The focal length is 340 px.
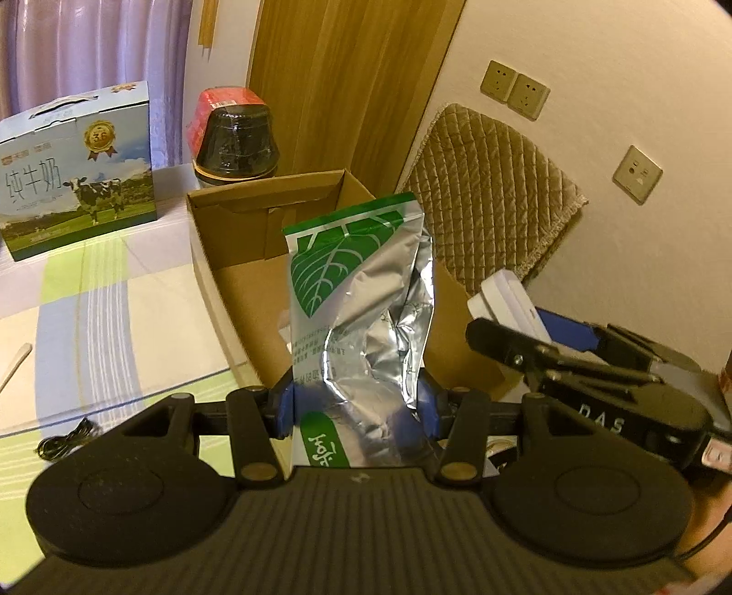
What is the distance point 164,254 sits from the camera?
42.3 cm

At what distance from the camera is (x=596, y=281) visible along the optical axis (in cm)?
60.5

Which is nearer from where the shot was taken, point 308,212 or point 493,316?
point 493,316

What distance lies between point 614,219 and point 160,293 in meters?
0.80

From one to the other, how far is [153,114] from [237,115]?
40.55 inches

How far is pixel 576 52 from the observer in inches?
18.25

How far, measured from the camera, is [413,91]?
76.4 centimetres

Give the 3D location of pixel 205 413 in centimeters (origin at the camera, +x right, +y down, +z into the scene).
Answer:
(-4.5, 3.6, 8.8)

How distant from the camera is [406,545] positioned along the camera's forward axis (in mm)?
42

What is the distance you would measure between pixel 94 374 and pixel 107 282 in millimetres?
138

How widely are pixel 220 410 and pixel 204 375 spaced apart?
0.28m

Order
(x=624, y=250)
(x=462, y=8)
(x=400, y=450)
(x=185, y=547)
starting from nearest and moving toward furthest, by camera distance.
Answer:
(x=185, y=547) < (x=400, y=450) < (x=624, y=250) < (x=462, y=8)

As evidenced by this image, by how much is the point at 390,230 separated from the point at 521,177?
2.048 feet

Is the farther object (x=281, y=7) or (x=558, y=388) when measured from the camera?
(x=281, y=7)

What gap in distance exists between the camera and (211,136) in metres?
0.40

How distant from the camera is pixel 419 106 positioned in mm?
816

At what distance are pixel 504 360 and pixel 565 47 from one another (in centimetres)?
72.4

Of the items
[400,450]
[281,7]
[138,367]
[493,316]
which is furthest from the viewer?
[281,7]

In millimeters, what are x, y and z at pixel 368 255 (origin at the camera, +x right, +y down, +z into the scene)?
(3, -14, 134)

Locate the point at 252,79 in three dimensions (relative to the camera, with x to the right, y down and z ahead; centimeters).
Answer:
(-20.3, -39.8, 53.1)

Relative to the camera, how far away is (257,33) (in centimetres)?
46.1

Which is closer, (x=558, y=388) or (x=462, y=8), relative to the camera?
(x=558, y=388)

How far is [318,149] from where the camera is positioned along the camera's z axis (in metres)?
0.75
